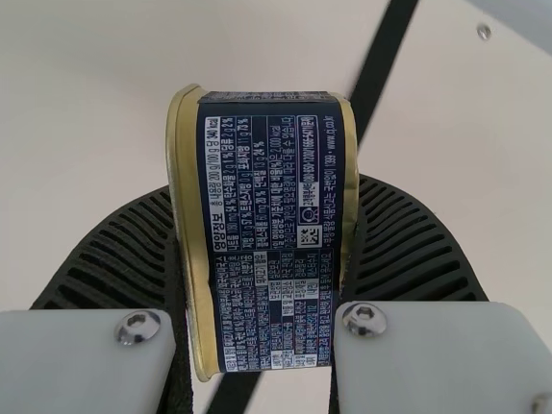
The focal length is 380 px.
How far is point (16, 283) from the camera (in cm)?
22.1
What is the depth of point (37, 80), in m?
0.241
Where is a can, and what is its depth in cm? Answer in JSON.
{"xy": [263, 168], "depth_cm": 9.1}
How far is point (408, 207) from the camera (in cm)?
10.2
